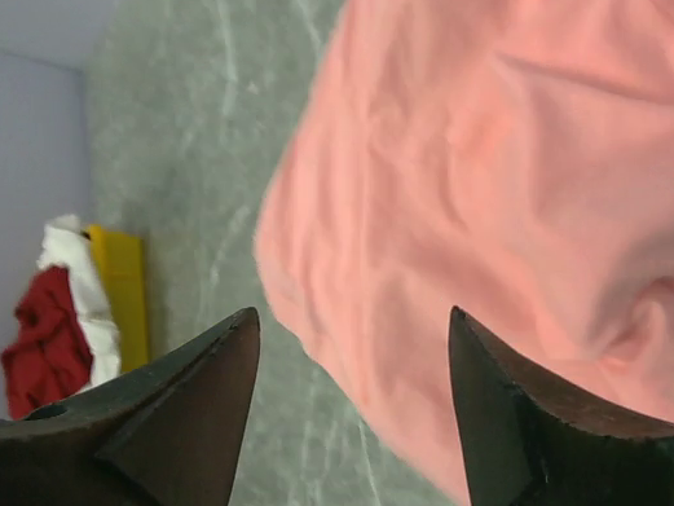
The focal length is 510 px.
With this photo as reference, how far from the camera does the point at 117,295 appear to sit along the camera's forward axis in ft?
2.091

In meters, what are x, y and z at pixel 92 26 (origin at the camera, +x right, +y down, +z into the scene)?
(-0.379, -0.351, 0.811)

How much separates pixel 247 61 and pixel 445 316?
314 mm

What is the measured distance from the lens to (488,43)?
0.273 metres

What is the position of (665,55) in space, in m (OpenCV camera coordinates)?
(0.141, -0.085, 0.208)

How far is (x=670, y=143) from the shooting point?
0.680ft

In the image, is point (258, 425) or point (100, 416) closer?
point (100, 416)

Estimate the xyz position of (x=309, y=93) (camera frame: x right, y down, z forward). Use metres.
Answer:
(-0.021, -0.125, 0.402)

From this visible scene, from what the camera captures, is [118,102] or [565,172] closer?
[565,172]

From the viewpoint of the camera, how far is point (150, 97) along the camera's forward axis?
25.85 inches

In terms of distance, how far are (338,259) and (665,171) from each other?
0.727 feet

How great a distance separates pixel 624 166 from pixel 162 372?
0.213 metres

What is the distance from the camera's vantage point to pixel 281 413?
43.7 cm

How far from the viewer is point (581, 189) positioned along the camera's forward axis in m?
0.232

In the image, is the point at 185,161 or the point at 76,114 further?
the point at 76,114

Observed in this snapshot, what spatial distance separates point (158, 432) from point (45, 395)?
0.684 meters

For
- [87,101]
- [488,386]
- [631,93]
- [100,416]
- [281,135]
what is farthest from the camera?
[87,101]

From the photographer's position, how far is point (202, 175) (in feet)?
1.787

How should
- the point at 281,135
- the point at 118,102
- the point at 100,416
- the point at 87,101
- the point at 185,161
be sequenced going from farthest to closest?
the point at 87,101
the point at 118,102
the point at 185,161
the point at 281,135
the point at 100,416

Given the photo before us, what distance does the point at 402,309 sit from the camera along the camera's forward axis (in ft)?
1.015

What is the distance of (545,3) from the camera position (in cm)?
25.0

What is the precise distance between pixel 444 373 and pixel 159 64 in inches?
20.92

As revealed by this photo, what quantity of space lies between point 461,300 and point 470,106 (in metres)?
0.111
